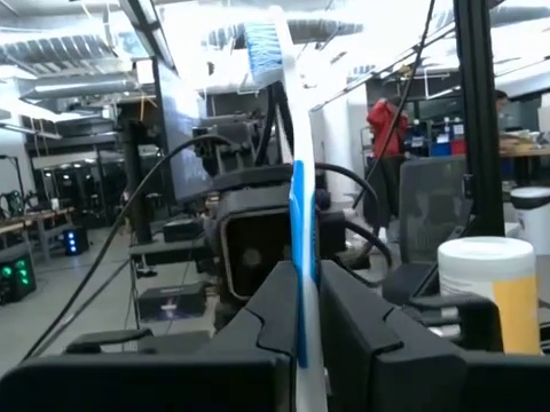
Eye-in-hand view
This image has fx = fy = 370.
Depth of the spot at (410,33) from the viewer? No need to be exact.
~15 feet.
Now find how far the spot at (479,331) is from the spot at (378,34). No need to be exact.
~17 feet.
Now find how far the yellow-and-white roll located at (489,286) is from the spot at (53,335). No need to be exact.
~11 feet.
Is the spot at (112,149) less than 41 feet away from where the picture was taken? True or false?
True.
